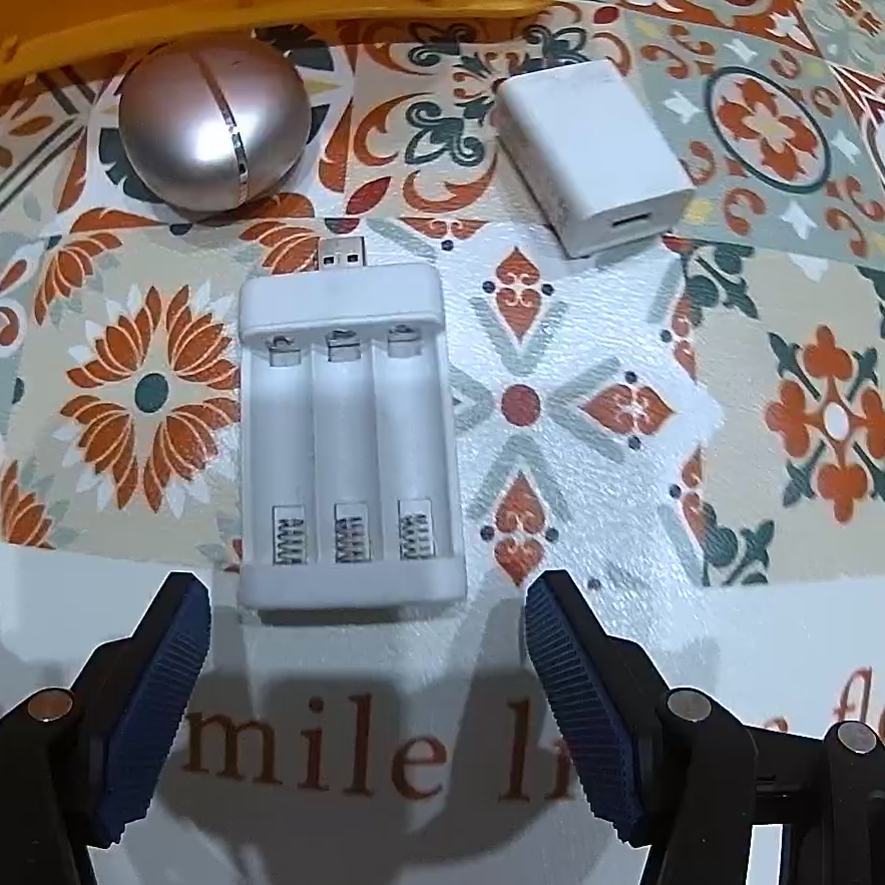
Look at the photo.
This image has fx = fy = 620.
How wide is the white USB battery charger, for grasping purposes? Answer in a sentence. To fit around the white USB battery charger, the fingers should spread 4.6 cm.
Length of the white USB battery charger? Answer in a sentence. End to end, the white USB battery charger spans about 7.5 cm.
the depth at the rose-gold egg-shaped case? Answer in a sentence. The camera sees the rose-gold egg-shaped case at a depth of 13.7 cm.
What's the depth to the white power adapter? Answer in a sentence. The camera is separated from the white power adapter by 13.1 cm.
